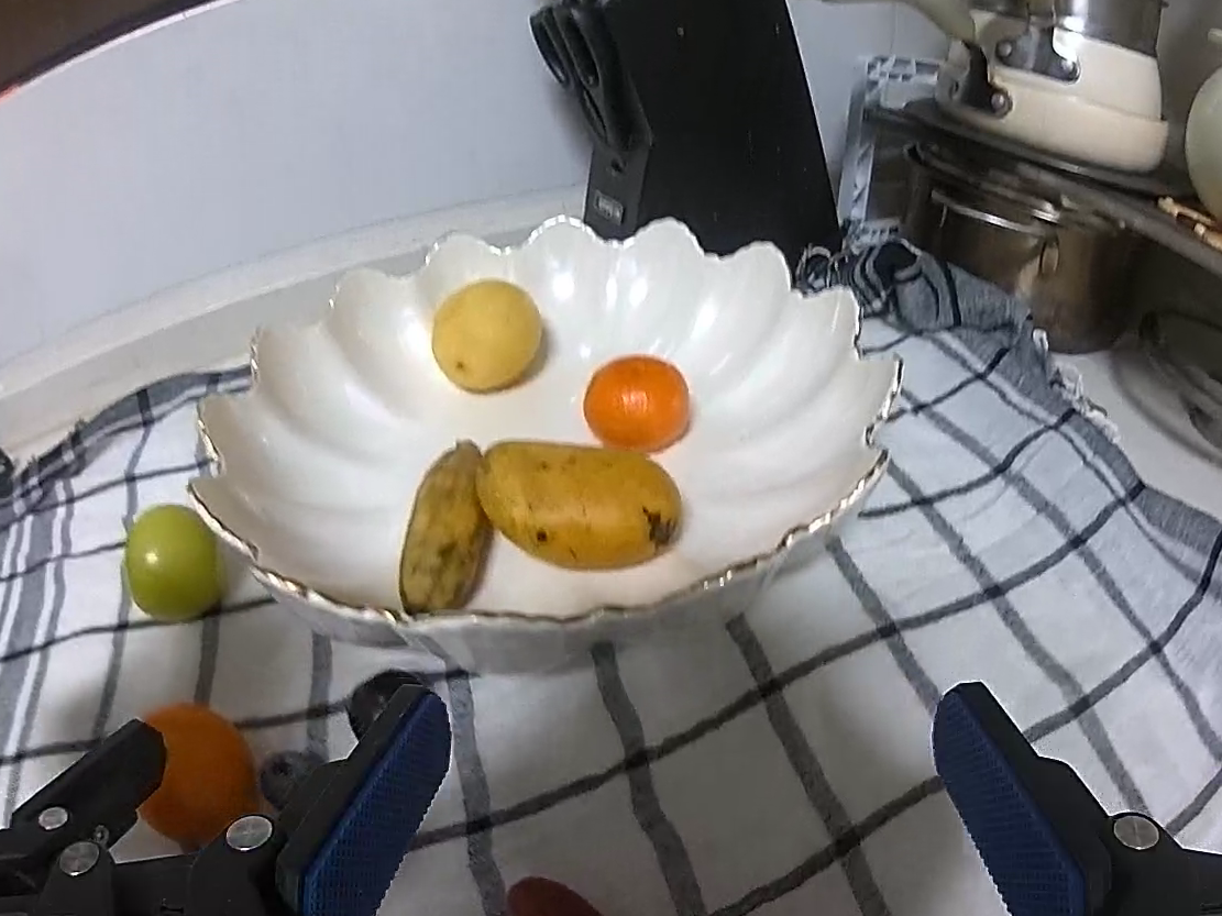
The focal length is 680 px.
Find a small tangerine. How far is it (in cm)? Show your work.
Location: (637, 404)
Endpoints: (585, 393), (692, 411)
Span in the image = √((692 − 585)² + (411 − 393)²) = 109 px
Actual span ≈ 4.8 cm
Depth = focal length × actual span ÷ span in the image = 680 × 4.8 ÷ 109 = 29.9 cm
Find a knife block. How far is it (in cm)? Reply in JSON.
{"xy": [724, 98], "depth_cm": 33.2}
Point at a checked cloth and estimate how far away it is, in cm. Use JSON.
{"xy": [1067, 582], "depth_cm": 25.7}
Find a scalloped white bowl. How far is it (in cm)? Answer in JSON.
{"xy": [297, 362], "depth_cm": 28.6}
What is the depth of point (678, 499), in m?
0.246
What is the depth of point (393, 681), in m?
0.198
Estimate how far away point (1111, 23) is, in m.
0.284
